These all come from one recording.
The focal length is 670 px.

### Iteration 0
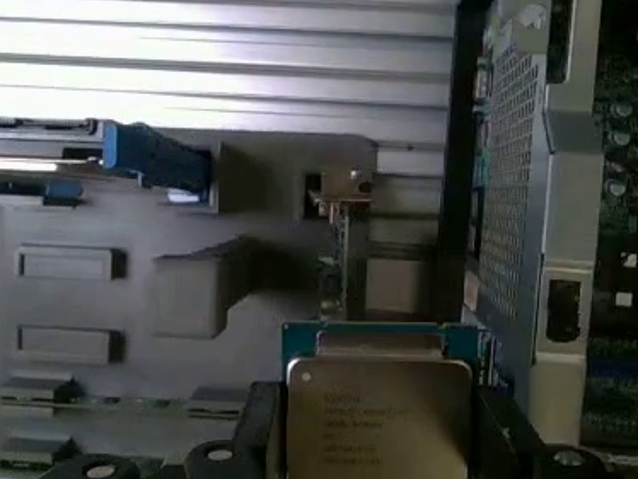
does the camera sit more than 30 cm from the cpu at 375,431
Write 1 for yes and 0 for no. 0
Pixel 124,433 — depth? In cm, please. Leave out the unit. 38.6

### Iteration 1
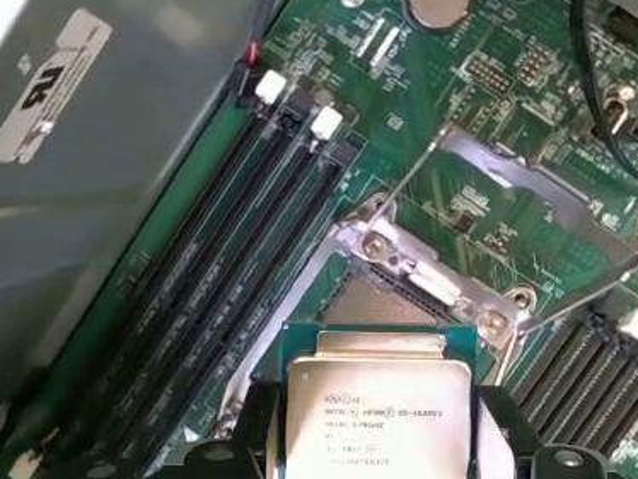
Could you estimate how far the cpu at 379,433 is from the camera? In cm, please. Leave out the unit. 14.1

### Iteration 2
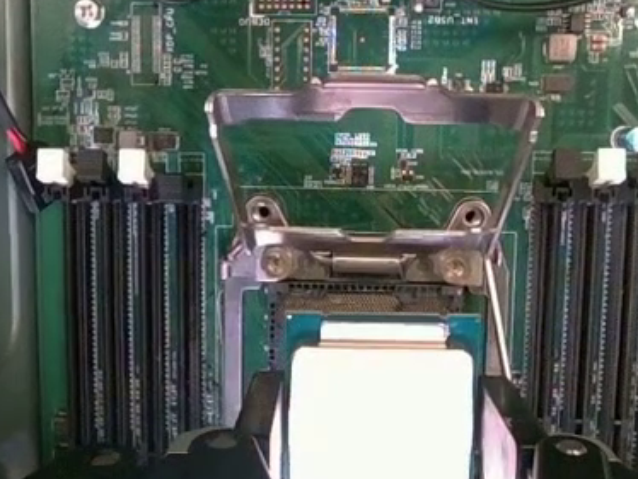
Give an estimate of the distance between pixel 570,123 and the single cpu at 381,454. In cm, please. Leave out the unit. 9.8
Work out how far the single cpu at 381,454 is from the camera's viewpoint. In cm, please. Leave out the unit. 14.5

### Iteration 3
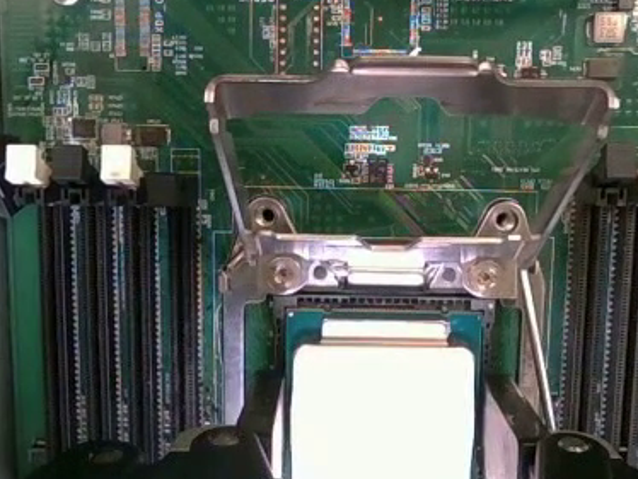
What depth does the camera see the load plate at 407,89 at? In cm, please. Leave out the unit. 9.6
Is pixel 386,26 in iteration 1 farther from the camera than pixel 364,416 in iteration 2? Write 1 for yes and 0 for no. 1
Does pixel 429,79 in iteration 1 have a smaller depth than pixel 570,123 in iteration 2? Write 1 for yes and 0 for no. 0
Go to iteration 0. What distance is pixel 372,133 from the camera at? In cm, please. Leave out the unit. 37.8
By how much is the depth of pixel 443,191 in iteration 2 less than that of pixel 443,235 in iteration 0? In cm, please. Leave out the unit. 18.2
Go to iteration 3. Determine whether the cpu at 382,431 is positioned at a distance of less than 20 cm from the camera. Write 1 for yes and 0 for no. 1
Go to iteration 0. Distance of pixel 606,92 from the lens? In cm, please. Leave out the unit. 35.5
